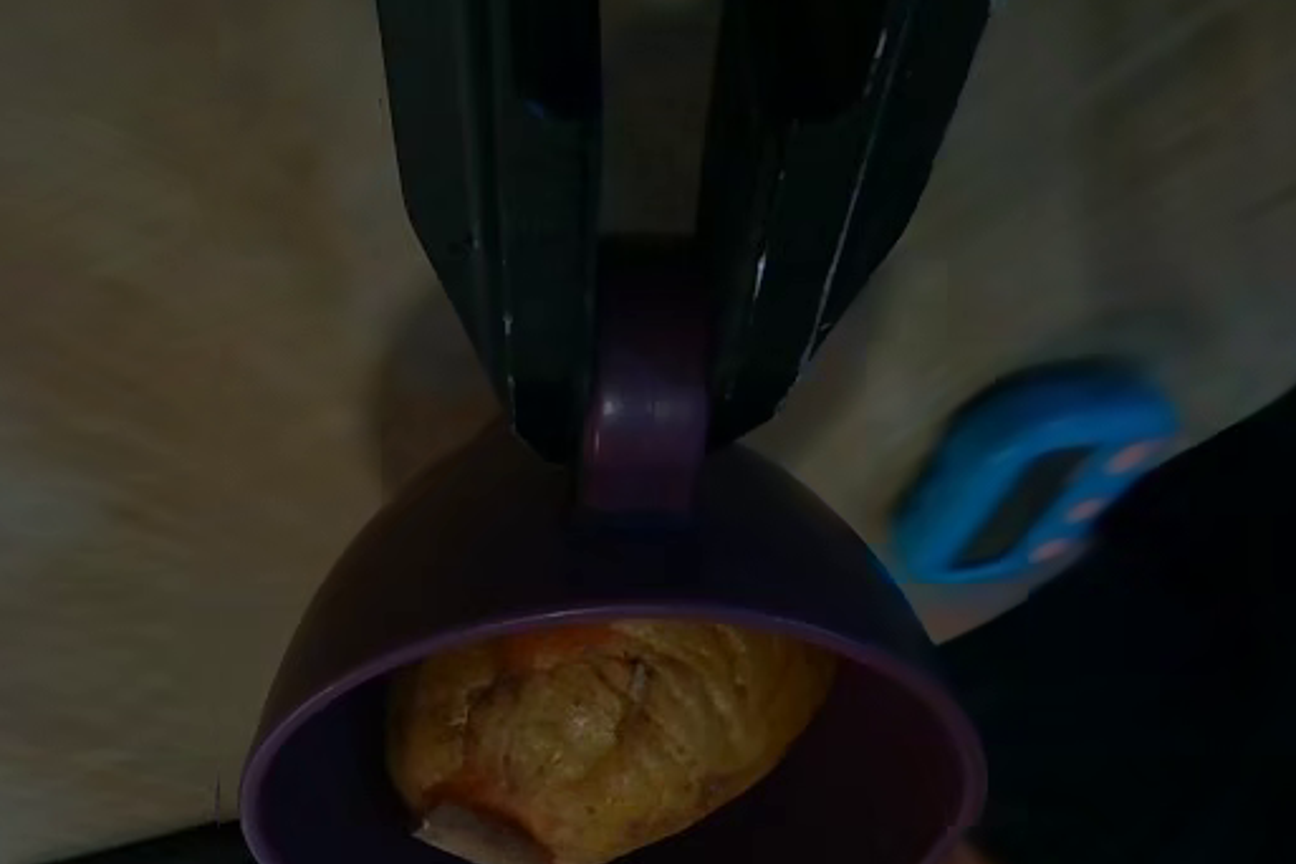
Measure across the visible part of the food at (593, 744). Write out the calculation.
Real size ≈ 6.7 cm
Opposite edges: (390, 772), (813, 715)
Apparent size = √((813 − 390)² + (772 − 715)²) = 427 px
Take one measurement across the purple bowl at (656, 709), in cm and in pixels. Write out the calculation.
Real size ≈ 8.8 cm
Opposite edges: (276, 684), (972, 730)
Apparent size = √((972 − 276)² + (730 − 684)²) = 698 px
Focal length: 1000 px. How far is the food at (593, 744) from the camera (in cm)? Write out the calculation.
Distance from the camera = focal length × real size / apparent size = 1000 × 6.7 / 427 = 15.7 cm
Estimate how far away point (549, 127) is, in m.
0.064
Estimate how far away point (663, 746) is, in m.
0.144
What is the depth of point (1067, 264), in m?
0.209
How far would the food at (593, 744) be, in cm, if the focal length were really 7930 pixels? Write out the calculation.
Distance from the camera = focal length × real size / apparent size = 7930 × 6.7 / 427 = 124.4 cm
